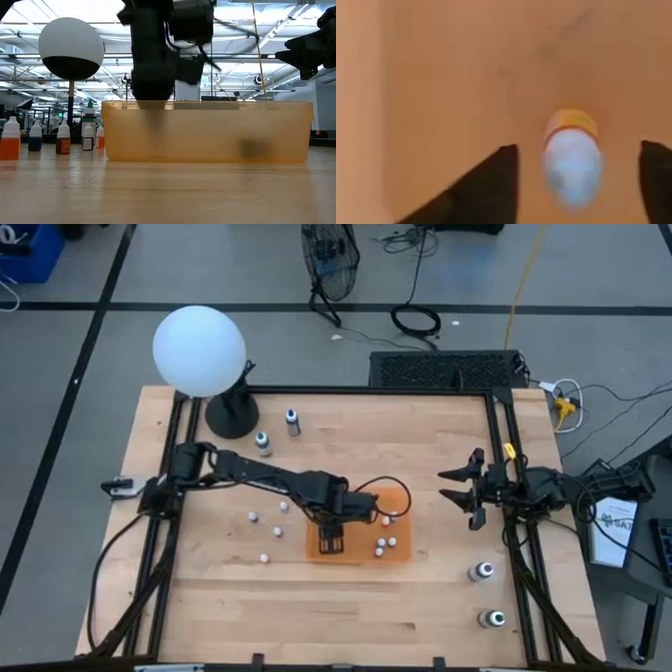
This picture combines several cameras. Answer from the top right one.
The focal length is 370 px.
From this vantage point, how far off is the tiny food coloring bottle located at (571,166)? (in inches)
3.8
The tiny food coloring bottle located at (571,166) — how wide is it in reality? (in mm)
16
